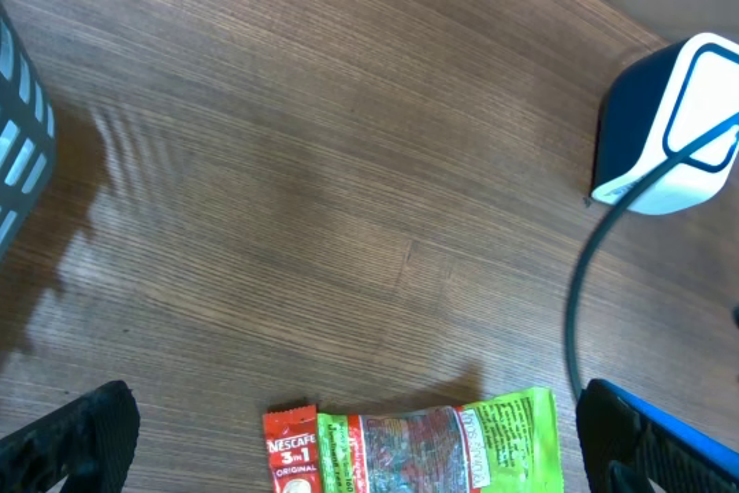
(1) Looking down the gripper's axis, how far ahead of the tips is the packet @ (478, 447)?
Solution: 13.0 centimetres
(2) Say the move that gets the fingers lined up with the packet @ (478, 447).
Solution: 7.7 centimetres right, then 17.0 centimetres down
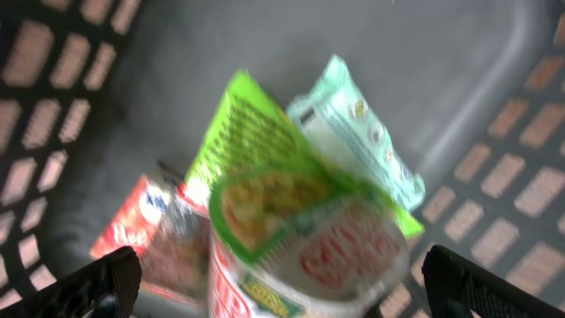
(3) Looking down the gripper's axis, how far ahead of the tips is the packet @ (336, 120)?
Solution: 9.2 centimetres
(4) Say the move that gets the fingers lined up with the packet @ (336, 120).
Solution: 3.2 centimetres right, then 1.8 centimetres up
